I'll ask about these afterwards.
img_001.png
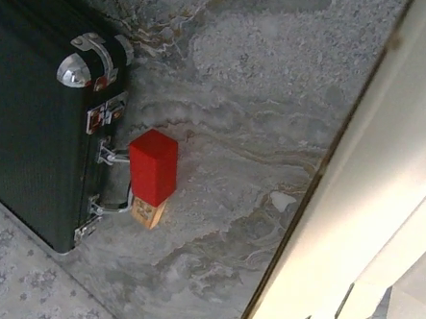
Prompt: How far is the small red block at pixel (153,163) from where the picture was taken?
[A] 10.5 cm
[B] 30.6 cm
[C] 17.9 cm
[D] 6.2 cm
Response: [B]

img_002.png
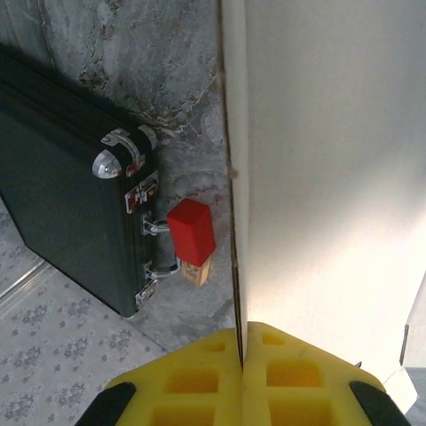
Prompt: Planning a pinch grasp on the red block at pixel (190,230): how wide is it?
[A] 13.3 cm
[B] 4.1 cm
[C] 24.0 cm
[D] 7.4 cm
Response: [B]

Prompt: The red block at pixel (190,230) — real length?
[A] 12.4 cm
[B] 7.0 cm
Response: [B]

